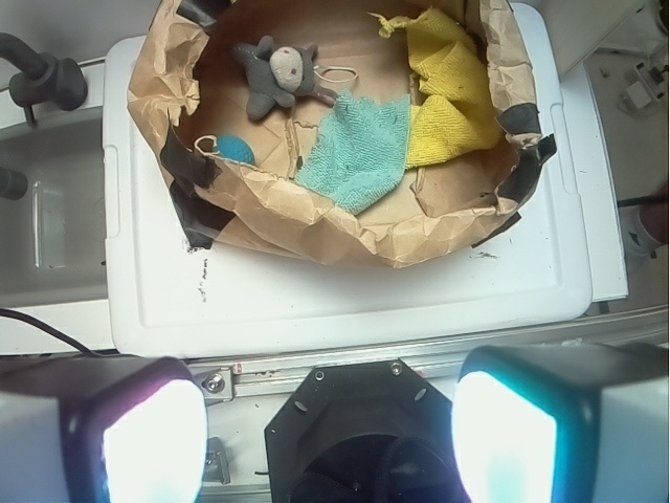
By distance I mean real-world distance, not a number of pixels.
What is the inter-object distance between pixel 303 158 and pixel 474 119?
136 mm

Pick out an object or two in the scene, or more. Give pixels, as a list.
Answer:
- bin (345, 236)

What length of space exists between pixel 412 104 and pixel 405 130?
0.03 metres

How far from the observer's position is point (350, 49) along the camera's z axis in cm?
28.9

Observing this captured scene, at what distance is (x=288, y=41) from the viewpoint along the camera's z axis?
0.938ft

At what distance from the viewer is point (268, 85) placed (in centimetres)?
27.3

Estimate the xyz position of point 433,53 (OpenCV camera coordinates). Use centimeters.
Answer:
(9.1, -15.9, 26.3)

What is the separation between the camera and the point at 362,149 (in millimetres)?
275

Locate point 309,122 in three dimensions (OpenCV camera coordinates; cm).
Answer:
(-0.7, -11.2, 28.5)

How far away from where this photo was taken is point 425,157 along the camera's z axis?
272 mm

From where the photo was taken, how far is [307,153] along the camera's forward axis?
28.2 cm

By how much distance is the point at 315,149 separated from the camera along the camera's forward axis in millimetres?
278

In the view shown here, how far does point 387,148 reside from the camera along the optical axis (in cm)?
27.4
